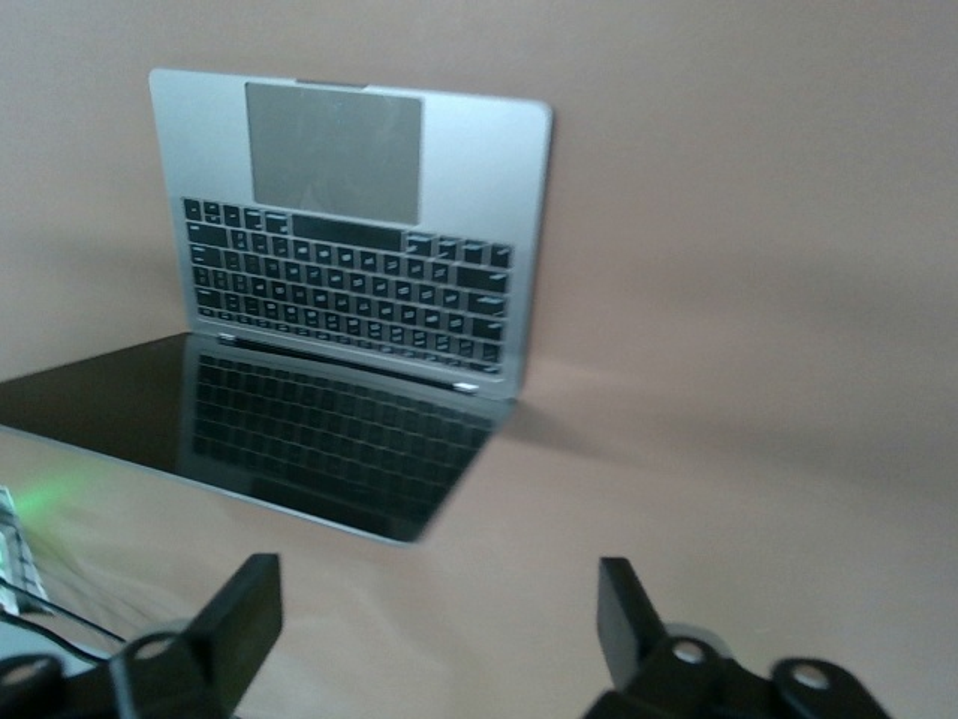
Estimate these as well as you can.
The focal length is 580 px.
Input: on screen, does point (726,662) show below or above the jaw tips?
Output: In the shot, point (726,662) is below the jaw tips.
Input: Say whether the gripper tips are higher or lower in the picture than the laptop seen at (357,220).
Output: The gripper tips are lower in the picture.
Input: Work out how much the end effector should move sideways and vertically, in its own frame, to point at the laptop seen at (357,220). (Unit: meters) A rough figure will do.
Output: The gripper should go 0.08 meters left and 0.13 meters up.
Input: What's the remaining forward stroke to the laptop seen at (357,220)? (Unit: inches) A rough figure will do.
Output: Roughly 11 inches.
